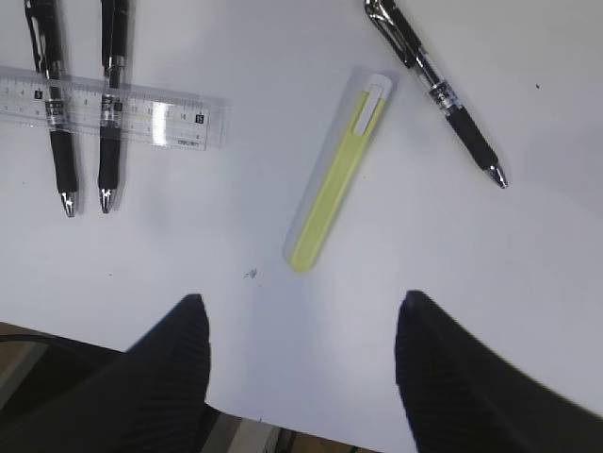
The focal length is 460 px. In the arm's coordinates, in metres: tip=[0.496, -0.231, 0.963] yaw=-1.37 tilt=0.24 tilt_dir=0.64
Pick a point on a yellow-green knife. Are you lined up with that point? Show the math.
Yellow-green knife: at (340, 179)
Going straight down, the gripper lands at: (320, 193)
Offset right in the picture ≈ 0.012 m
Offset up in the picture ≈ 0.008 m
Picture right, in the arm's axes = (cos(yaw), sin(yaw)) = (cos(-1.37), sin(-1.37)) = (0.199, -0.980)
Picture up, in the arm's axes = (-sin(yaw), cos(yaw)) = (0.980, 0.199)
Move = offset right * picture right + offset up * picture up = 0.012 * (0.199, -0.980) + 0.008 * (0.980, 0.199) = (0.010, -0.010) m
Target = tip + move = (0.496, -0.231) + (0.010, -0.010) = (0.506, -0.241) m
Distance to move = sqrt(0.010^2 + (-0.010)^2) = 0.014 m
Lined up (within 0.02 m)? 0.014 < 0.02, so yes
